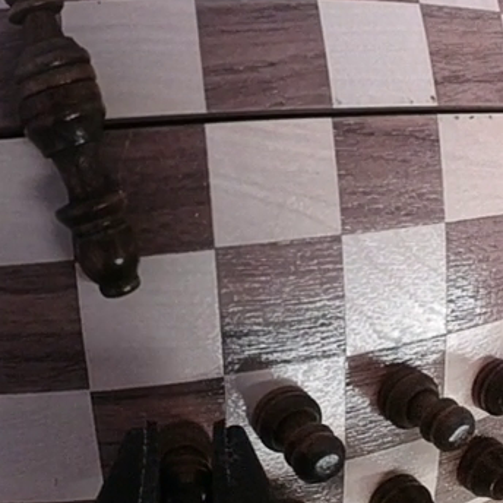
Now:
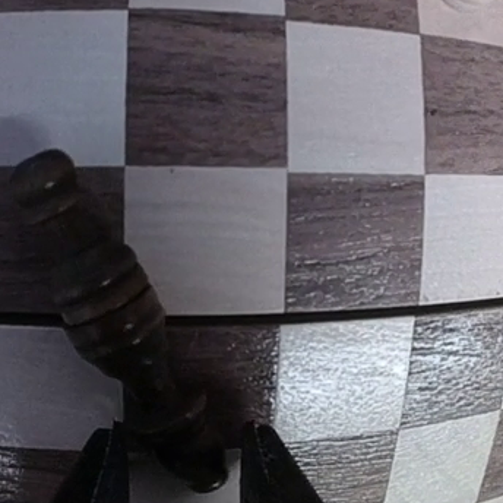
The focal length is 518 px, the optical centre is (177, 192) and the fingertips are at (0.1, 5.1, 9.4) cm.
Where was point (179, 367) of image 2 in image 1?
[115, 165]
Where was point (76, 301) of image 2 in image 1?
[29, 76]
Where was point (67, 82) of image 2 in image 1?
out of view
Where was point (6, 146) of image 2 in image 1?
out of view
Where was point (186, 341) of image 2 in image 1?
[121, 141]
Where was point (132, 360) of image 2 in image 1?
[67, 128]
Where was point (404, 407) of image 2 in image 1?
[342, 211]
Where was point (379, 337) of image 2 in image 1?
[301, 137]
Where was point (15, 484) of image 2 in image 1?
out of view
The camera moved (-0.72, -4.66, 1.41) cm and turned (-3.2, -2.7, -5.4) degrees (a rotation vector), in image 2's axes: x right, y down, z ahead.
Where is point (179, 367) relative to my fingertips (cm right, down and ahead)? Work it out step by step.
In image 1: (115, 165)
Lens distortion: small
With the camera's turn undone = (115, 165) rotated by (3.2, 2.7, 5.4) degrees = (144, 132)
Disparity in y = 132 - 367 = -235 px
Pixels from centre = 132 - 192 = -60 px
Depth = (focal length * move down - pixels from centre * move ahead) / disparity = (518 * (-4.66) - (-60) * 1.41) / (-235) = (-2413.88 - (-84.6)) / (-235) = -2329.28 / (-235) = 9.9 cm
Right of the camera: about 0.0 cm
Down from the camera: about 3.5 cm
Offset = (right, down, depth) - fingertips = (0.0, 3.5, 9.9) - (0.1, 5.1, 9.4) = (-0.1, -1.6, 0.5) cm
Between the fingers? maybe
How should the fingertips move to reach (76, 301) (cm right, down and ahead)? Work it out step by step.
In image 1: (29, 76)
Lens distortion: small
With the camera's turn undone = (29, 76) rotated by (3.2, 2.7, 5.4) degrees = (66, 34)
Disparity in y = 34 - 301 = -267 px
Pixels from centre = 34 - 192 = -158 px
Depth = (focal length * move down - pixels from centre * move ahead) / disparity = (518 * (-4.66) - (-158) * 1.41) / (-267) = (-2413.88 - (-222.78)) / (-267) = -2191.1 / (-267) = 8.2 cm
Right of the camera = (x - centre x) * depth / focal length = (76 - 177) * 8.2 / 518 = -1.6 cm
Down from the camera = (y - centre y) * depth / focal length = (301 - 192) * 8.2 / 518 = 1.7 cm
Offset = (right, down, depth) - fingertips = (-1.6, 1.7, 8.2) - (0.1, 5.1, 9.4) = (-1.7, -3.4, -1.2) cm
Between the fingers? no
